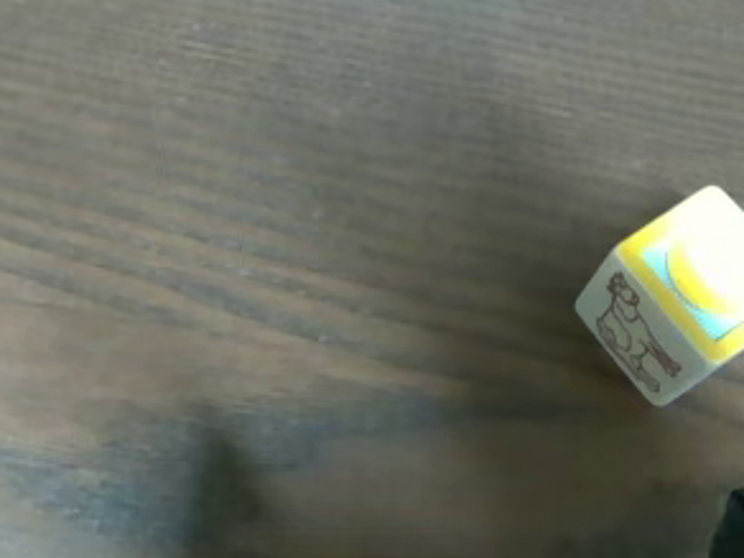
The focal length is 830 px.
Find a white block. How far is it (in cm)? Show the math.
Position in the image: (694, 289)
Endpoints: (642, 230), (735, 354)
Span in pixels = √((735 - 642)² + (354 - 230)²) = 155 px
Real span ≈ 3.0 cm
Distance = focal length · real span / span in pixels = 830 · 3.0 / 155 = 16.1 cm
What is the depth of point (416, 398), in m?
0.18
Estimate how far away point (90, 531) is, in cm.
17.1
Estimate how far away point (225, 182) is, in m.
0.21
